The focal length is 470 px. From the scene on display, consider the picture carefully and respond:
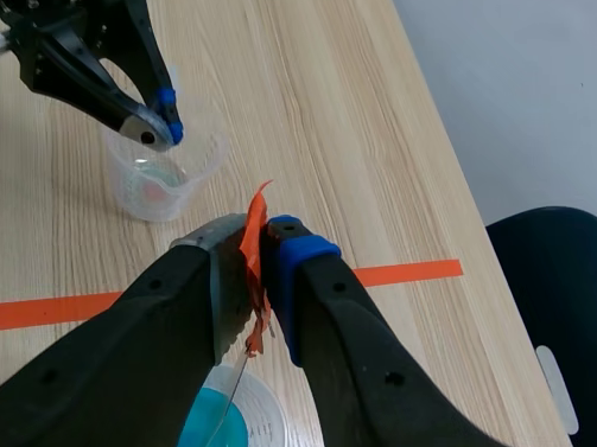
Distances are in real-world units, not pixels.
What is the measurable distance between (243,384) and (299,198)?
197 mm

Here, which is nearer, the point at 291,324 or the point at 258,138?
the point at 291,324

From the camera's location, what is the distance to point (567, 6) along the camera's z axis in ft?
2.513

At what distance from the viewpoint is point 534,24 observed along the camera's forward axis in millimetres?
808

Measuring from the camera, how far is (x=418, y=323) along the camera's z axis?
1.582 feet

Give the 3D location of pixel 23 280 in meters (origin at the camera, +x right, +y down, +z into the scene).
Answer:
(-0.212, 0.044, 0.357)

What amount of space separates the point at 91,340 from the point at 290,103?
49.8cm

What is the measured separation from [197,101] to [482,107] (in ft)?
2.284

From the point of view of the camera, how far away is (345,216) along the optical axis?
0.504 meters

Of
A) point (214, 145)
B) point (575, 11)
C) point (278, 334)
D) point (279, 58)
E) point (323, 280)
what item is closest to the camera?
point (323, 280)

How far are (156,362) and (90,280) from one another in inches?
13.01

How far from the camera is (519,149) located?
1.005 metres

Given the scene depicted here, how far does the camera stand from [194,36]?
0.529 meters

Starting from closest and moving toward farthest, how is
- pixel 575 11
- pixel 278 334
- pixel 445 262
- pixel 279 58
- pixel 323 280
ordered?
1. pixel 323 280
2. pixel 278 334
3. pixel 445 262
4. pixel 279 58
5. pixel 575 11

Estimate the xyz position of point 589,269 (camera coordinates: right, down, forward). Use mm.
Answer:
(354, 56, 554)

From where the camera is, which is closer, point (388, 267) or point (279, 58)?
point (388, 267)

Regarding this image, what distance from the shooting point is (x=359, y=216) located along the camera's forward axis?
0.511 metres

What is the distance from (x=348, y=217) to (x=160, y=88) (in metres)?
0.284

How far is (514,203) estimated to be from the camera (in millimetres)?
1119

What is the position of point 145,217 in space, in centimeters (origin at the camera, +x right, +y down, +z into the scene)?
(-13.3, -0.5, 40.7)

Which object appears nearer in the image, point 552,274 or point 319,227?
point 319,227

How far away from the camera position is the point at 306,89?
1.841 ft

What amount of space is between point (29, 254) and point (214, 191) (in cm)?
16.7
